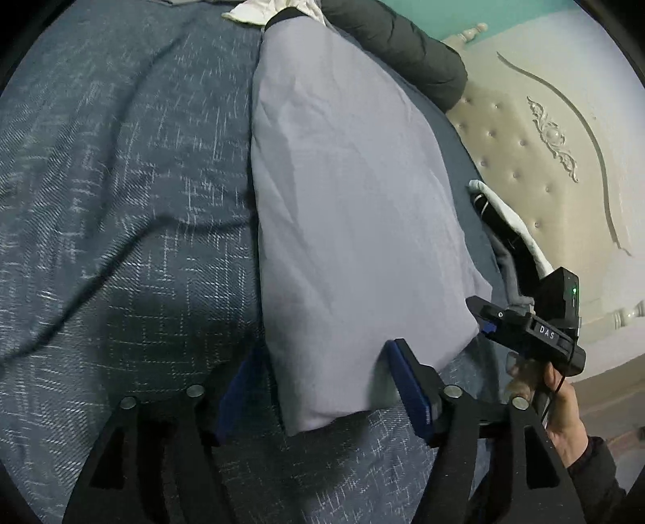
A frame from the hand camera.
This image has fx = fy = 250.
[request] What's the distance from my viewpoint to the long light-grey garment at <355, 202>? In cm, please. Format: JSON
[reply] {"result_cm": 13.3}
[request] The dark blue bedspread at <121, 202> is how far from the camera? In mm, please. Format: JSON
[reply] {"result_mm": 81}
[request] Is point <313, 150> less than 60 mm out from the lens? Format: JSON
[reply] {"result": false}
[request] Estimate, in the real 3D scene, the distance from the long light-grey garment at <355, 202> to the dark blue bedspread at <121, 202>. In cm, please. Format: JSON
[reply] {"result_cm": 12.1}
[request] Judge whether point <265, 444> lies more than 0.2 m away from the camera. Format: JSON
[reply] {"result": false}
